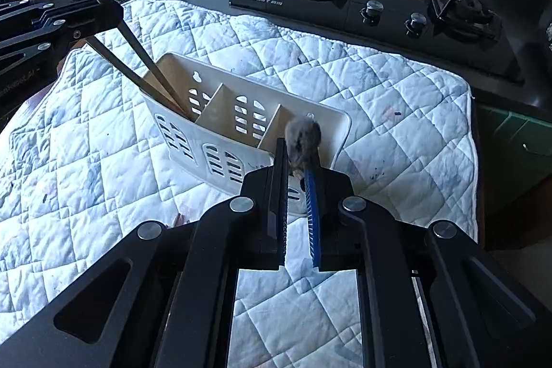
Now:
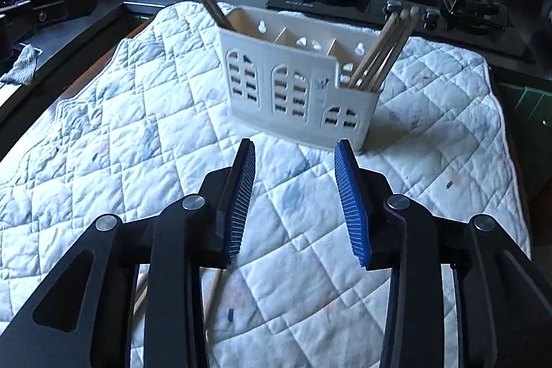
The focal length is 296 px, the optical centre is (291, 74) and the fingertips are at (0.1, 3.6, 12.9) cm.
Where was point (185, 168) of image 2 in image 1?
[126, 220]
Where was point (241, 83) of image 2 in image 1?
[174, 141]
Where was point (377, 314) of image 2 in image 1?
out of view
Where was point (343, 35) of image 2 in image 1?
[289, 100]
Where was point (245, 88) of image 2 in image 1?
[180, 146]
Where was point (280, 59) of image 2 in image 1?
[208, 140]
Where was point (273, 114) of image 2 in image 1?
[211, 174]
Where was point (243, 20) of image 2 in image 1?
[176, 69]
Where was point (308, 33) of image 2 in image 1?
[249, 92]
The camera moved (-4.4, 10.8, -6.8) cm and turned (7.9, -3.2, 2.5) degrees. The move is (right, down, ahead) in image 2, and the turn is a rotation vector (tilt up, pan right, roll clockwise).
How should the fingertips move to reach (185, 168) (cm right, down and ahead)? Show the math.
Same point in image 1: (126, 220)
Lens distortion: too large to triangulate
Depth by eye: about 33.6 cm
Right of the camera: about -13.1 cm
Down from the camera: about 11.6 cm
Offset = (right, down, depth) - fingertips = (-13.1, 11.6, 33.6) - (0.1, 3.6, 12.9) = (-13.2, 8.0, 20.7) cm
Between the fingers? no
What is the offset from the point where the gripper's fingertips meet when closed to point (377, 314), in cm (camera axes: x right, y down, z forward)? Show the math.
Same point in image 1: out of view, so can't triangulate
Depth by eye: about 20.6 cm
Right of the camera: about 8.3 cm
Down from the camera: about 23.2 cm
Offset = (right, down, depth) - fingertips = (8.3, 23.2, 20.6) - (0.1, 3.6, 12.9) = (8.2, 19.6, 7.7) cm
Between the fingers? no
